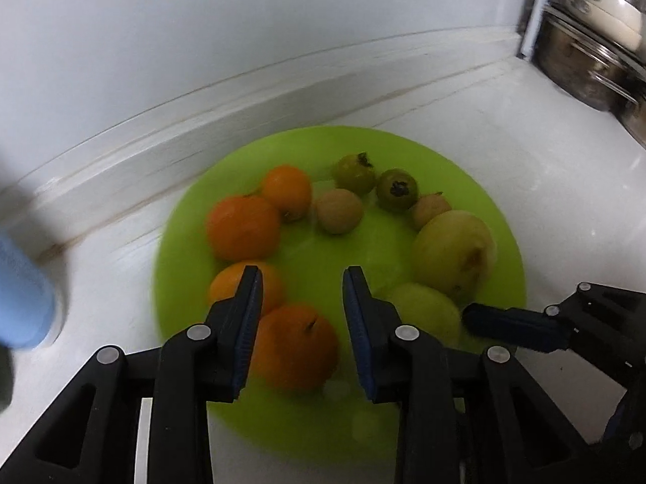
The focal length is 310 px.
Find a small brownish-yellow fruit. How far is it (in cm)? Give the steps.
Position in the image: (338, 210)
Opposite edges: (320, 225), (357, 196)
Size in pixels = √((357 − 320)² + (225 − 196)²) = 47 px
True size ≈ 2.8 cm
Depth = focal length × true size ÷ size in pixels = 310 × 2.8 ÷ 47 = 18.5 cm
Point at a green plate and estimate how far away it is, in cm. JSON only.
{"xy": [330, 423], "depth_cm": 11.2}
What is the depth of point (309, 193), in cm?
18.7
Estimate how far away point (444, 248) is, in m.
0.136
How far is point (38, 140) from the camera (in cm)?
14.3
